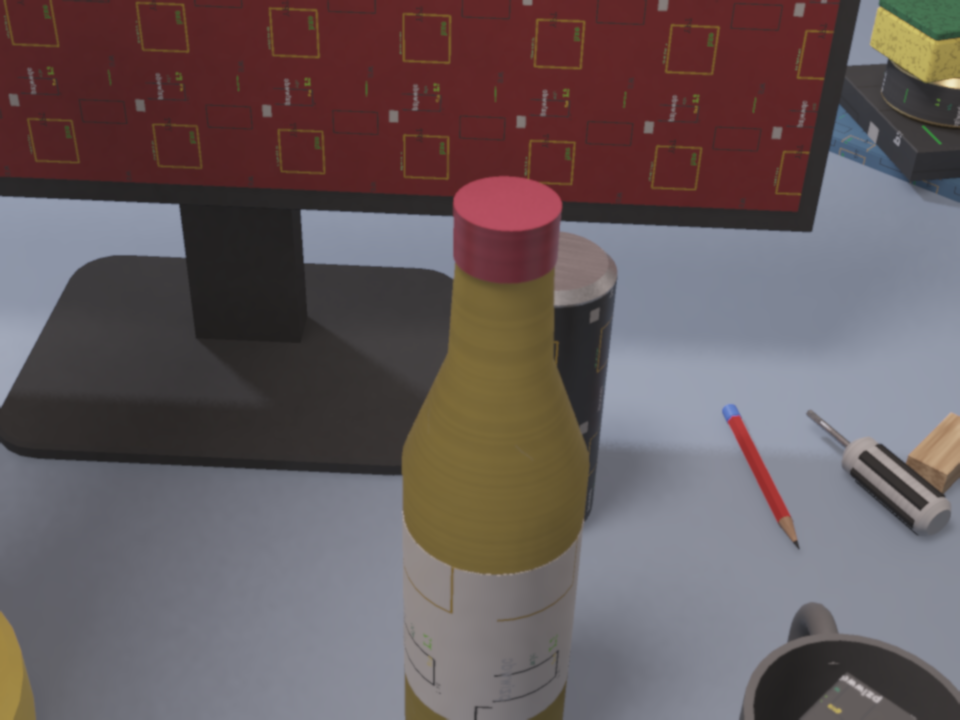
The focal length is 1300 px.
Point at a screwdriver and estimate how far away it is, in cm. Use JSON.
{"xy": [891, 482], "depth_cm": 59.1}
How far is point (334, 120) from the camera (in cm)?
59.1
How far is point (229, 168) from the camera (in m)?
0.608
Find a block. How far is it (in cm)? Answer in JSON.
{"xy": [939, 454], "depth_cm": 61.2}
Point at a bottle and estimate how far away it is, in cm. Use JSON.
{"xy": [494, 478], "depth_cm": 38.8}
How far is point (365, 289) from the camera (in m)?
0.721
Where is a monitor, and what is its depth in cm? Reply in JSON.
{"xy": [362, 142], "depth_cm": 59.7}
